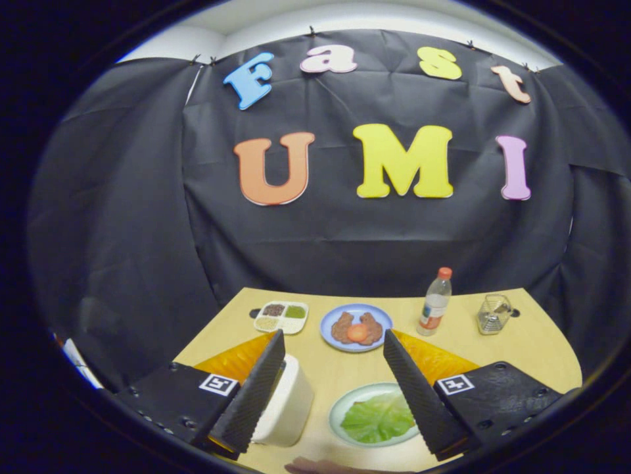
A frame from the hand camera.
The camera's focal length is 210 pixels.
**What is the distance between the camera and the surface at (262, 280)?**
35.0 in

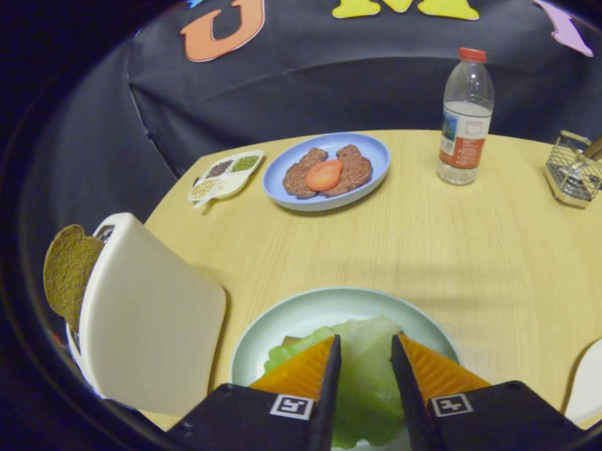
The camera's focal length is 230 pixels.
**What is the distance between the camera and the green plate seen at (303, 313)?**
8.2 in

